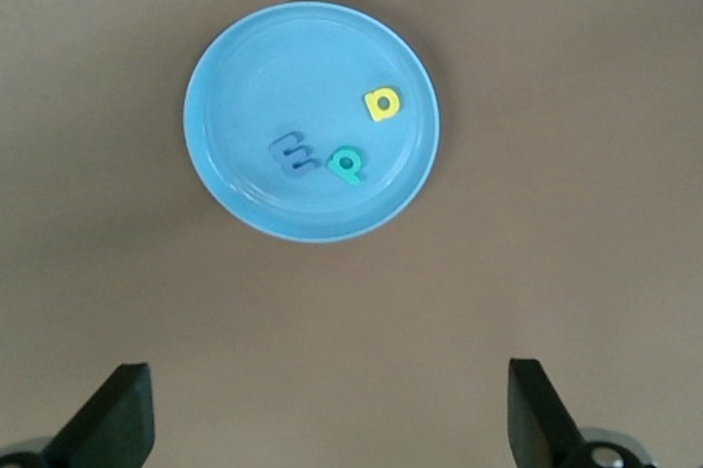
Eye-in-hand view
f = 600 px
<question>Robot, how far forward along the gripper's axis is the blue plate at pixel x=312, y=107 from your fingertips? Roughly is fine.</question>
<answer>32 centimetres</answer>
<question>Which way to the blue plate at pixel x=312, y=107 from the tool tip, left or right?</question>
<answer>left</answer>
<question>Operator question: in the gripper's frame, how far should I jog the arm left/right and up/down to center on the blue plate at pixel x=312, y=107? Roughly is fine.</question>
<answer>4 centimetres to the left / 6 centimetres up</answer>
